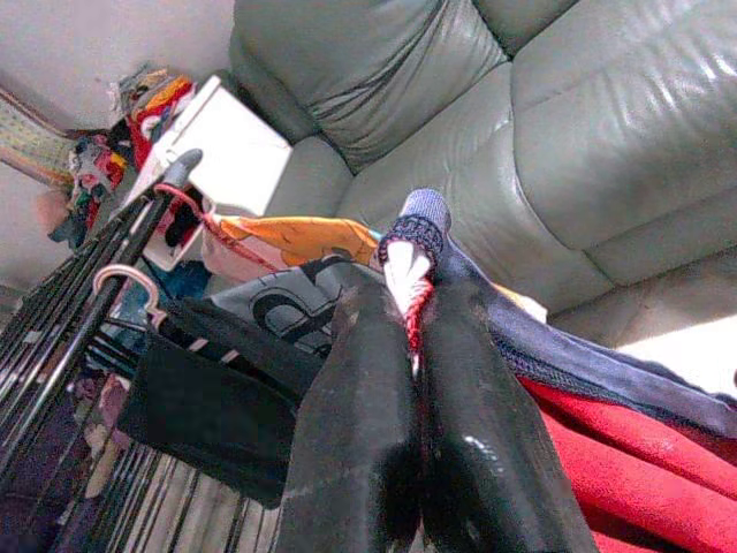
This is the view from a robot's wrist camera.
The direct distance between point (554, 460) and the collar @ (417, 226) works out to 49 mm.
Of the collar @ (417, 226) and point (370, 375), the camera is closer to point (370, 375).
Compared with point (109, 310), point (714, 131) is farther from the lens by 81 mm.
